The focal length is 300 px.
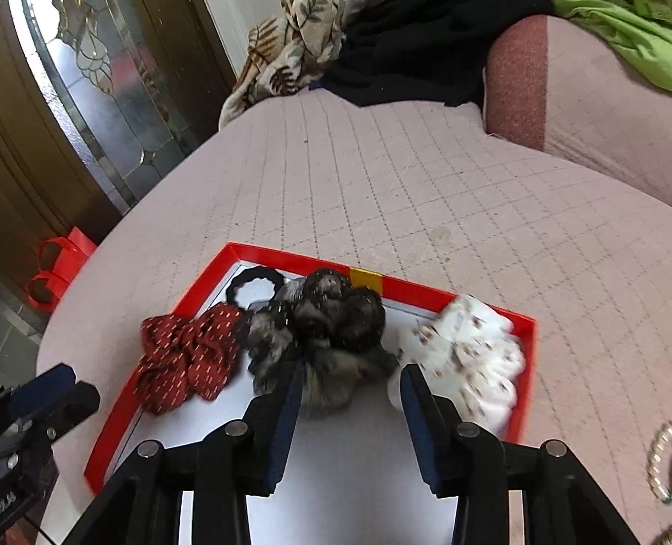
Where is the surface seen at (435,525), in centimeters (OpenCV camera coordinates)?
(5.4, 13.9, 11.8)

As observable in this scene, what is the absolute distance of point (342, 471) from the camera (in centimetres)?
15.0

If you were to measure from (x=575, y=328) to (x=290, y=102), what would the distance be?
2.007 feet

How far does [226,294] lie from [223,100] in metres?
0.928

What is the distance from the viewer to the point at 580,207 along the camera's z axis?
0.244 meters

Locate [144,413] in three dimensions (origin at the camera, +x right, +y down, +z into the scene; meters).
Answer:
(-0.164, 0.115, 0.199)

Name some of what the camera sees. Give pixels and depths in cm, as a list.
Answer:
- grey-black scrunchie (326, 347): 17.0 cm
- white scrunchie (474, 362): 14.8 cm
- tray (108, 426): 17.3 cm
- red scrunchie (187, 357): 19.7 cm

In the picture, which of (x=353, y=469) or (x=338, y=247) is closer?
(x=353, y=469)

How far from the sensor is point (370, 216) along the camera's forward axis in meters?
0.295

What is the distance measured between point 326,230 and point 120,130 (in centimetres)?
81.6

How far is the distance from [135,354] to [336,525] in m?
0.245

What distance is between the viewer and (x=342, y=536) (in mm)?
123

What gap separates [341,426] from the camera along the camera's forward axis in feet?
0.554

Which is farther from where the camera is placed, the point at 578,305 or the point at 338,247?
the point at 338,247

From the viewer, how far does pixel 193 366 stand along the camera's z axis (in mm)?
190

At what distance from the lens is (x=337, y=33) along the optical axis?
0.478 metres

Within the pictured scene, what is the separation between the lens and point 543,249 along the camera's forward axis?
223 mm

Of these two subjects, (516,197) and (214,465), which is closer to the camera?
(214,465)
